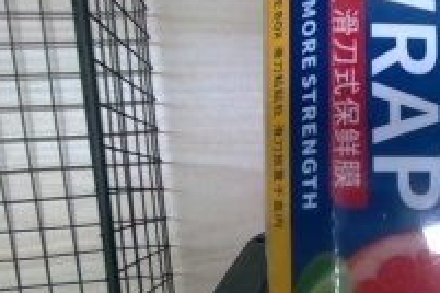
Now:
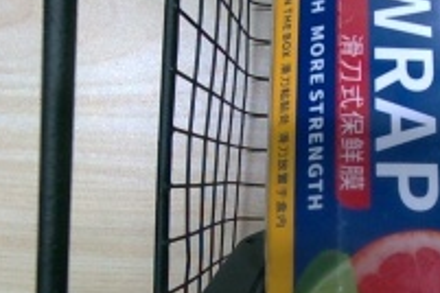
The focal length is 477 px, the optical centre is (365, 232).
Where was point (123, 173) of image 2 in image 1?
out of view
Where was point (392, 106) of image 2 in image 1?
moved
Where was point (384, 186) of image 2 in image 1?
moved
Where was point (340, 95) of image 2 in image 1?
moved
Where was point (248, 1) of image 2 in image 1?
out of view
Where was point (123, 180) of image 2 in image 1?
out of view
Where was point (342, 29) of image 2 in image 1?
moved
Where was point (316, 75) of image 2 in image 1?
moved
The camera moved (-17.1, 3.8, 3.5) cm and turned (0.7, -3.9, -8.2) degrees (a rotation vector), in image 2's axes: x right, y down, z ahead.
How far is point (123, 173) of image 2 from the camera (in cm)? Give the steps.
Match in image 1: out of view, so can't triangulate
Depth: about 17.9 cm
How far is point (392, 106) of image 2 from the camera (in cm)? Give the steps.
Match in image 1: it moved, so can't triangulate
Depth: about 7.9 cm
